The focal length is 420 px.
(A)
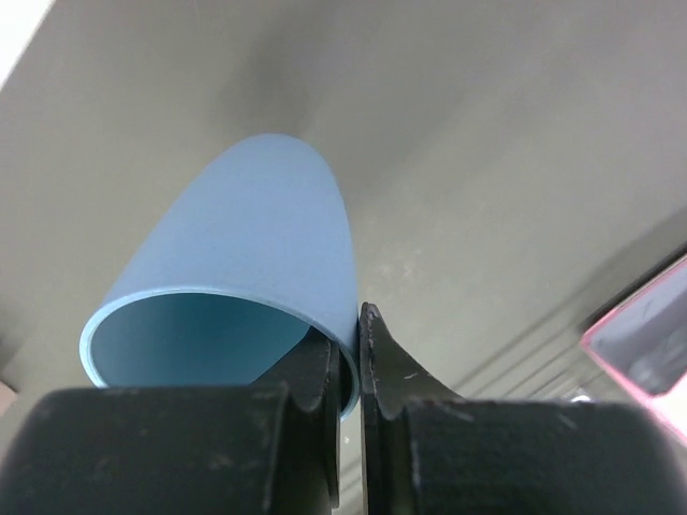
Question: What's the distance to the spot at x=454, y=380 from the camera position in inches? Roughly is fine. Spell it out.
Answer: Thirteen inches

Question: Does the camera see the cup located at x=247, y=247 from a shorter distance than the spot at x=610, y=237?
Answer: Yes

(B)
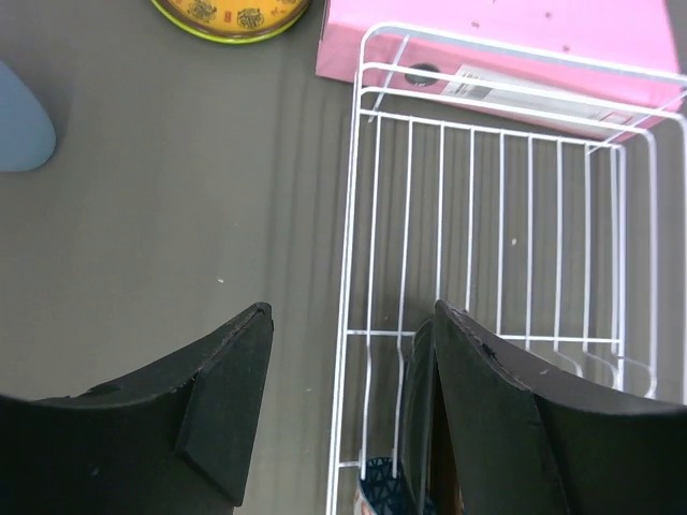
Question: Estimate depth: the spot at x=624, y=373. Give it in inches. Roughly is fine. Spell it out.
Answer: Sixteen inches

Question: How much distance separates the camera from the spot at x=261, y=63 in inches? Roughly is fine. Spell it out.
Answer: Fourteen inches

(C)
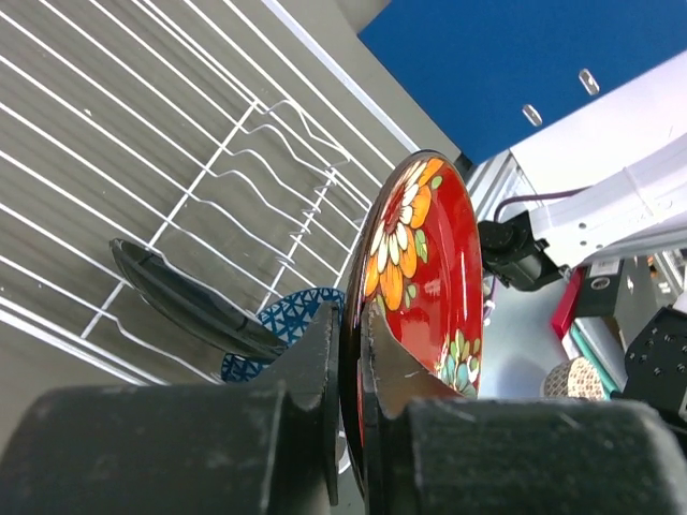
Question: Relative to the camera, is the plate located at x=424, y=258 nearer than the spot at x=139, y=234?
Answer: Yes

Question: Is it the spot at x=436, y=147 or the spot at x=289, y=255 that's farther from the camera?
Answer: The spot at x=436, y=147

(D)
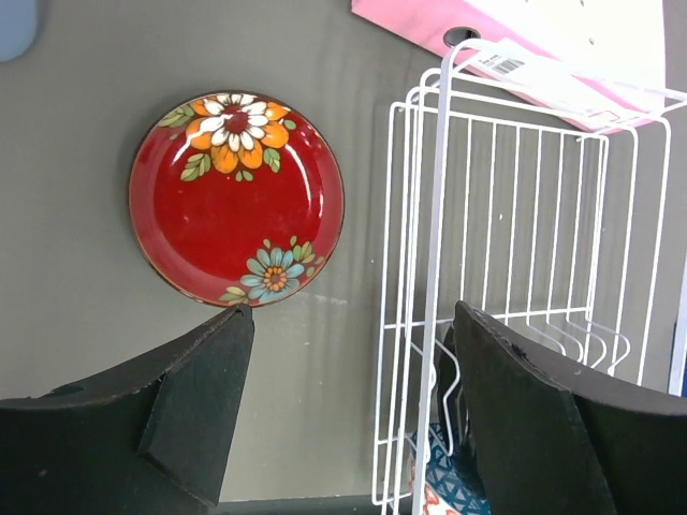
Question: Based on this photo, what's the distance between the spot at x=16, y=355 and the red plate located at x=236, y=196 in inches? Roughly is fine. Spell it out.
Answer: Seven inches

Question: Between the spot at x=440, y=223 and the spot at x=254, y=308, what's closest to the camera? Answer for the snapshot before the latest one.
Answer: The spot at x=440, y=223

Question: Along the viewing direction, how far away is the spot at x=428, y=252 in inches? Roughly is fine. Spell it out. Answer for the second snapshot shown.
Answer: Fifteen inches

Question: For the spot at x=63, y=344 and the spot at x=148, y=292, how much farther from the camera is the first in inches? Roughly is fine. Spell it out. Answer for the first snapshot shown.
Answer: Seven inches

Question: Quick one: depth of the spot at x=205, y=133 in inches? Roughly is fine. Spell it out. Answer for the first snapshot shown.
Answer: Nine inches

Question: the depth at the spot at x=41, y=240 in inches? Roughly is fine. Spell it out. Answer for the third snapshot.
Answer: Twelve inches

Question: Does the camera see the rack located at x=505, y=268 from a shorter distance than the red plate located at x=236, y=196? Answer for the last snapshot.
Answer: No

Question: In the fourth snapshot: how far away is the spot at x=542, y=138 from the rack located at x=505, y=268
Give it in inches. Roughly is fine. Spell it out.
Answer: Six inches

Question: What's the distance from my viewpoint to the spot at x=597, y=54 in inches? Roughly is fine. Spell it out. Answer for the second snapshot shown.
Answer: Fourteen inches

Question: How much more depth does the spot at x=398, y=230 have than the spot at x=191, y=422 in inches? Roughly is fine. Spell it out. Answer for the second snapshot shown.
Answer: Twelve inches

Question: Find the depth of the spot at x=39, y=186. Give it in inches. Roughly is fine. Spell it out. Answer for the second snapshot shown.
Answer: Thirteen inches

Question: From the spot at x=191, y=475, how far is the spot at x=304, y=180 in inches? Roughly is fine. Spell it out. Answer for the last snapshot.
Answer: Ten inches

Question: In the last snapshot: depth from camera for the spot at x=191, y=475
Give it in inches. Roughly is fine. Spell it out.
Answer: Four inches

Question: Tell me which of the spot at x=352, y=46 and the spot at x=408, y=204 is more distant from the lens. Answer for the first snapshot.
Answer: The spot at x=408, y=204

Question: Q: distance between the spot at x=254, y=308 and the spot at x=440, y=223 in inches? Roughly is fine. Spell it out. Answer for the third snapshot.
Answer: Ten inches

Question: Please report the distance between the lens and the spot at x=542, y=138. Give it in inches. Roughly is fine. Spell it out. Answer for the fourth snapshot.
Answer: Seventeen inches

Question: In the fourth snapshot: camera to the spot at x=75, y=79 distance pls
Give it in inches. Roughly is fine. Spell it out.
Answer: Eleven inches

